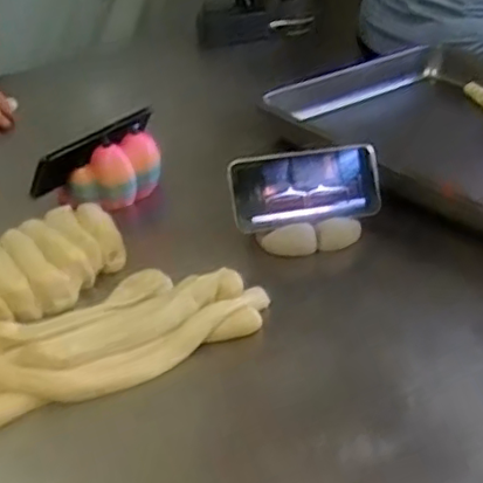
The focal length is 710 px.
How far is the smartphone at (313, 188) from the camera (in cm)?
72.5
